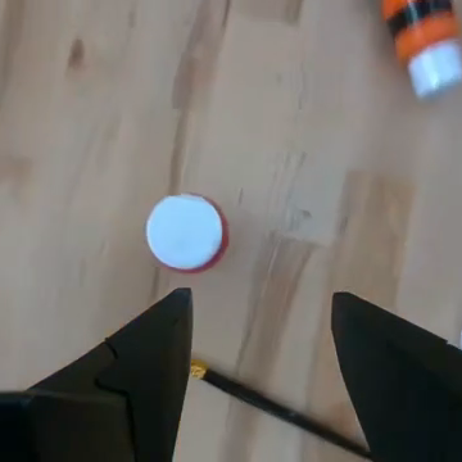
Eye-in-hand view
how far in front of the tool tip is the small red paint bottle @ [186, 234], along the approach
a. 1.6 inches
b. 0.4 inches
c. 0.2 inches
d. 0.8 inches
a.
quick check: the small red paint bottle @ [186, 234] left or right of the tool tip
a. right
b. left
b.
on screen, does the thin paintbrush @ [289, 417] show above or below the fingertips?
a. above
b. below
b.
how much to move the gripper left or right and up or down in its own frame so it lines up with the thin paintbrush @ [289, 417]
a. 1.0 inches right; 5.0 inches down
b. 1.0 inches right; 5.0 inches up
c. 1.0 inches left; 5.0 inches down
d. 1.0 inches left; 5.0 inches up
a.
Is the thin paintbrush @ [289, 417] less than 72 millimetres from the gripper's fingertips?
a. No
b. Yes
a.
